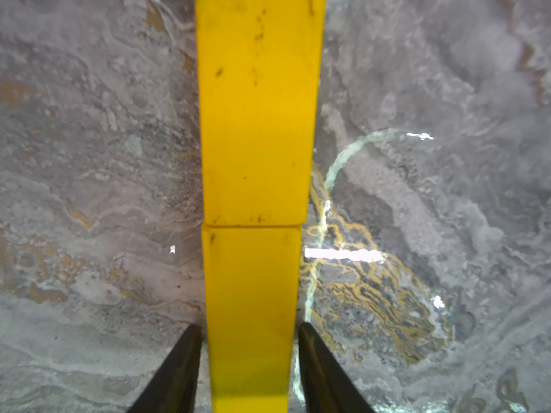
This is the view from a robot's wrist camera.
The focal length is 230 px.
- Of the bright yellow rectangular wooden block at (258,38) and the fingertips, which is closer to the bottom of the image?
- the fingertips
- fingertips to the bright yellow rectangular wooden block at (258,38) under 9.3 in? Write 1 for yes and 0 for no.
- 1
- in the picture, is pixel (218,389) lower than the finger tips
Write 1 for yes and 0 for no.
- 1
